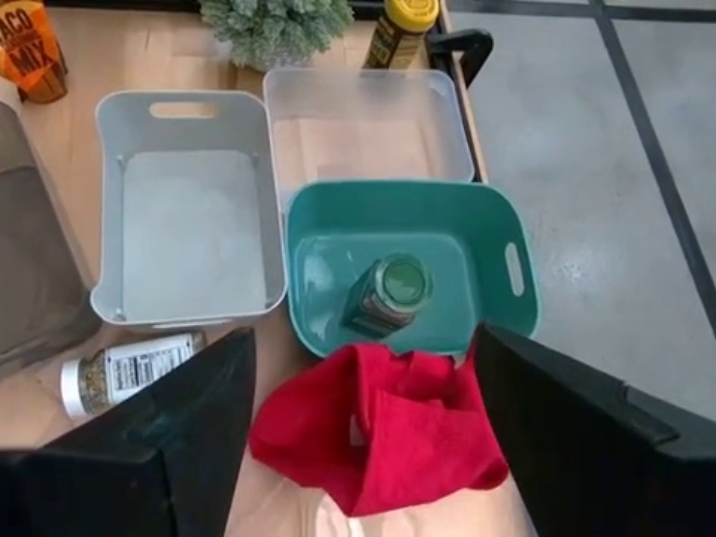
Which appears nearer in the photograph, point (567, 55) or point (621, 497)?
point (621, 497)

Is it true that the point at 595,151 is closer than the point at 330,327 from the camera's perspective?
No

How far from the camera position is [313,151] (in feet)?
1.622

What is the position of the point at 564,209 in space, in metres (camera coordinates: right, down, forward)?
(0.644, -0.185, 1.579)

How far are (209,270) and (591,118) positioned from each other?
1.675 m

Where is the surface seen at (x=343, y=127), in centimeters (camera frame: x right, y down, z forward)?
(-1.6, -14.9, 51.2)

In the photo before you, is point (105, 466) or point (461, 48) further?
point (461, 48)

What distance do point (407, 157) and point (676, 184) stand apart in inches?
62.10

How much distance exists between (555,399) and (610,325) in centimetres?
157.6

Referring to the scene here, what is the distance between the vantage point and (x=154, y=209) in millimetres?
433

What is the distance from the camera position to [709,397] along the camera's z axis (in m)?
1.475

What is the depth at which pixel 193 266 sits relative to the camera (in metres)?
0.426

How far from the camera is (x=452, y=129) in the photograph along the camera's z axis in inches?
19.08

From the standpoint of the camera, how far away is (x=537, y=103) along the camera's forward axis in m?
1.696

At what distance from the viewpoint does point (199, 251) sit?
43.2 centimetres

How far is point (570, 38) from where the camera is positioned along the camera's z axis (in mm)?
1834

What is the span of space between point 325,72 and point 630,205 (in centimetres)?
149.6
